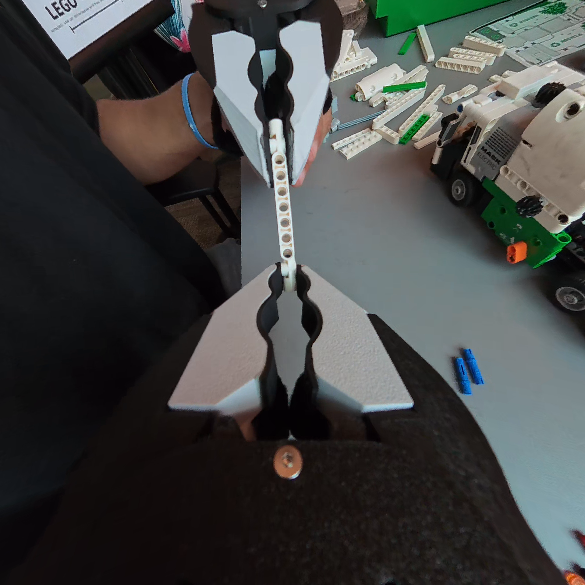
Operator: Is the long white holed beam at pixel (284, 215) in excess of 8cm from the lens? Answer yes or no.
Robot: yes
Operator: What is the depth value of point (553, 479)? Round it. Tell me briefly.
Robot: The estimated depth of point (553, 479) from the camera is 14cm.
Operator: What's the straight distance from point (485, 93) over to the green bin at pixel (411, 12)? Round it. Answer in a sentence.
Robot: The segment joining point (485, 93) and the green bin at pixel (411, 12) has a length of 30cm.
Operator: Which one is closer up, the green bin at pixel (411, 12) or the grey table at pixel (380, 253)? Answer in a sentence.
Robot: From the camera's viewpoint, the closer of the green bin at pixel (411, 12) and the grey table at pixel (380, 253) is the grey table.
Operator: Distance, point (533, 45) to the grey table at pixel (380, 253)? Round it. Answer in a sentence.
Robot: The real-world distance between point (533, 45) and the grey table at pixel (380, 253) is approximately 34cm.
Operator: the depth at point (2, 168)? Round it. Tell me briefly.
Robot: The image puts point (2, 168) at a depth of 16cm.
